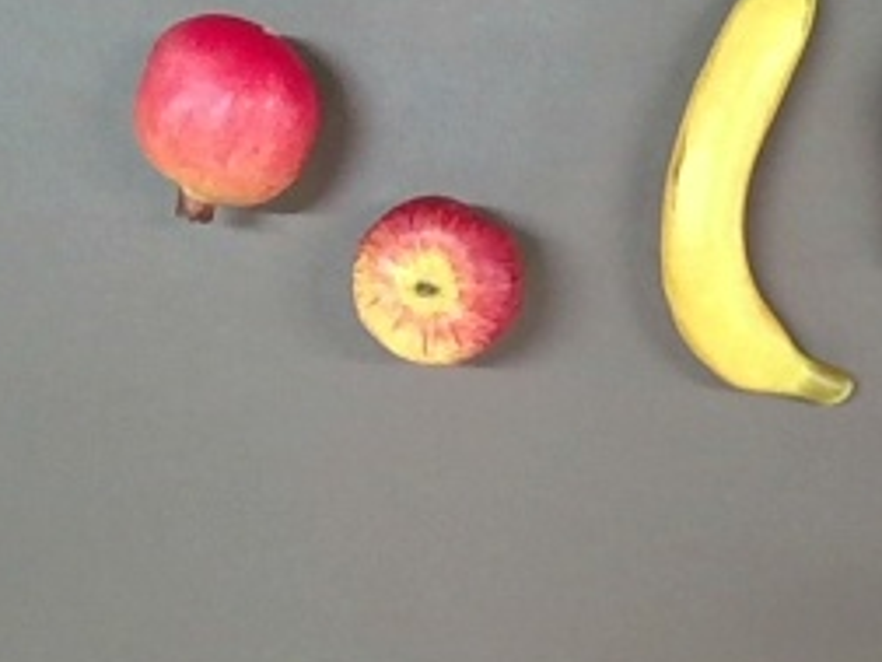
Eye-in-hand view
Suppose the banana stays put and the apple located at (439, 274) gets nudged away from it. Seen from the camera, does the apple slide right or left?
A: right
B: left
B: left

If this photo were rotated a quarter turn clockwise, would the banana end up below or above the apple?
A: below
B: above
A: below

